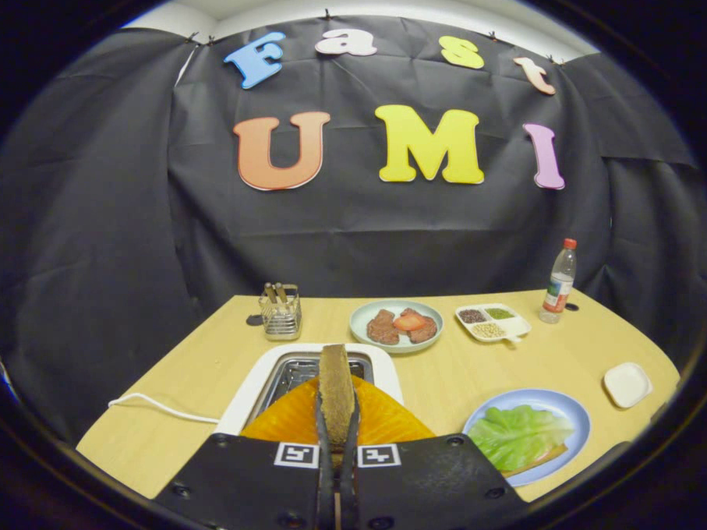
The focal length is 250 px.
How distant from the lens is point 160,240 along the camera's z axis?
0.632m

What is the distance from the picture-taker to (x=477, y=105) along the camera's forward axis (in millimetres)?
640

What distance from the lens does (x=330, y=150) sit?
2.359ft

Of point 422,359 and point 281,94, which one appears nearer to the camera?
point 422,359

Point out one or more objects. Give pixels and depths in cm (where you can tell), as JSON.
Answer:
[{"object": "wire rack", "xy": [281, 313]}, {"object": "white cord", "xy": [160, 406]}, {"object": "blue plate", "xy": [570, 407]}, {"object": "divided tray", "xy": [492, 323], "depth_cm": 49.8}, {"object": "wooden table", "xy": [192, 372], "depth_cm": 36.2}, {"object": "bottle", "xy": [560, 282], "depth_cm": 44.1}]

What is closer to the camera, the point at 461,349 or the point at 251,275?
the point at 461,349

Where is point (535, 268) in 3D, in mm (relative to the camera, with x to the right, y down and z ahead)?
(717, 14, 798)

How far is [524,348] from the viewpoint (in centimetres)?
40.4

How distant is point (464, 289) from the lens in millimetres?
825

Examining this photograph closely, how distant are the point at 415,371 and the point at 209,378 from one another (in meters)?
0.371

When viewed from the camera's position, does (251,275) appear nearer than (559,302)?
No

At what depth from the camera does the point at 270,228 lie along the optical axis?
30.50 inches

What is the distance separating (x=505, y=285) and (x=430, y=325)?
20.36 inches

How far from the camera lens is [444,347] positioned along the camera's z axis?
452 millimetres

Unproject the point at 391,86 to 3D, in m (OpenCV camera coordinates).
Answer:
(0.137, -0.705, 0.640)

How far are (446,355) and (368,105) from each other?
0.849 m

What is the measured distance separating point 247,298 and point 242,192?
1.311 ft

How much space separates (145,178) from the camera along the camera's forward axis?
0.531 meters
